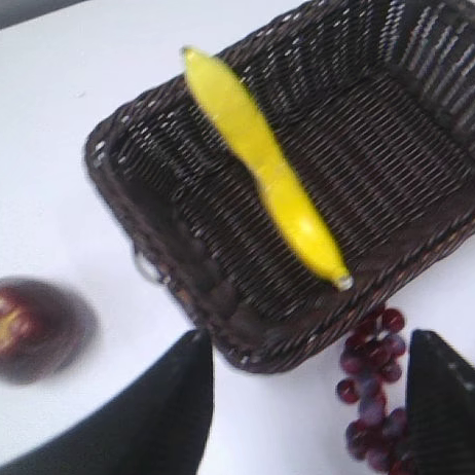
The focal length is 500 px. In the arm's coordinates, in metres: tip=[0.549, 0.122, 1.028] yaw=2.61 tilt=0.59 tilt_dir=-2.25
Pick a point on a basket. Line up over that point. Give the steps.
Basket: at (176, 278)
Spot straight below the gripper: (277, 356)
Offset right in the image ≈ -0.059 m
Offset up in the image ≈ 0.043 m
Image right, in the arm's axes = (cos(yaw), sin(yaw)) = (cos(2.61), sin(2.61)) = (-0.862, 0.507)
Image up, in the arm's axes = (-sin(yaw), cos(yaw)) = (-0.507, -0.862)
Move = offset right * image right + offset up * image up = -0.059 * (-0.862, 0.507) + 0.043 * (-0.507, -0.862) = (0.029, -0.067) m
New position = tip + move = (0.549, 0.122) + (0.029, -0.067) = (0.578, 0.055) m
Distance to move = sqrt(0.029^2 + (-0.067)^2) = 0.073 m
Lined up already (within 0.02 m)? 0.073 >= 0.02, so no
